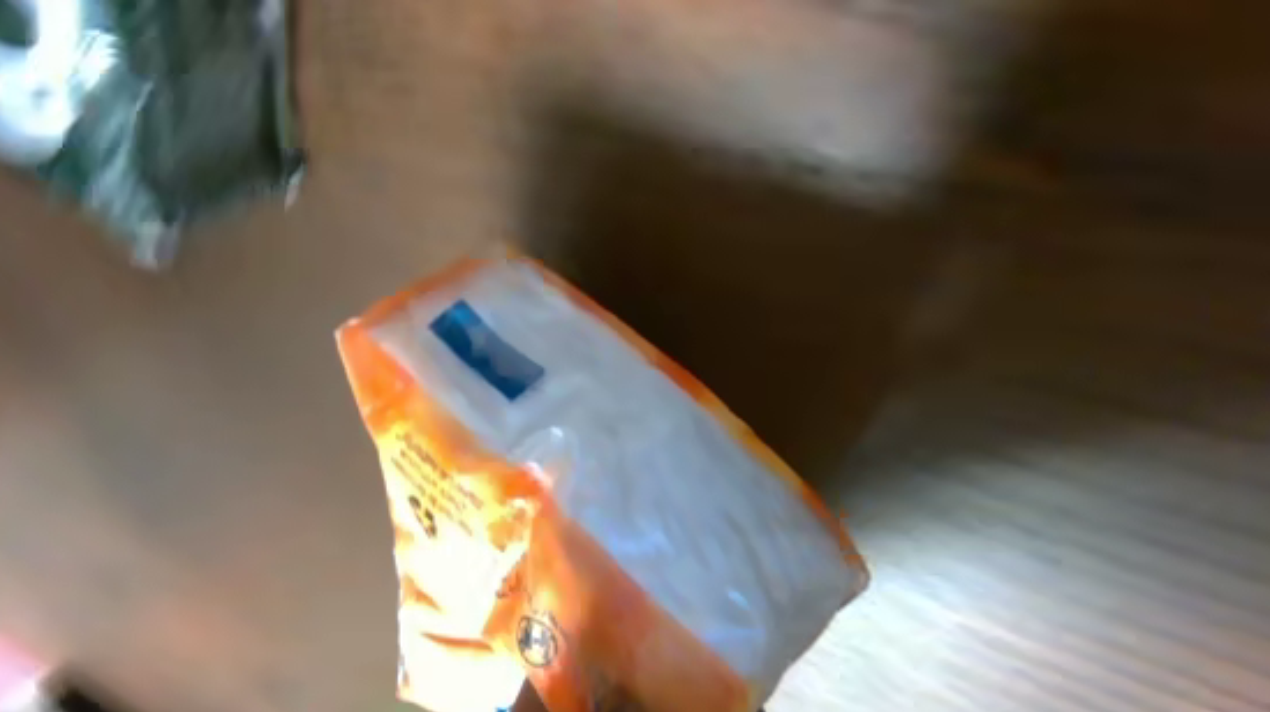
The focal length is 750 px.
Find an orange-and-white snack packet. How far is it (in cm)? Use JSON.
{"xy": [574, 532], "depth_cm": 6.6}
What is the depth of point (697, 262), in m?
0.09
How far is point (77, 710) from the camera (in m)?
0.45
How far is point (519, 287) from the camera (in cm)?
7.8
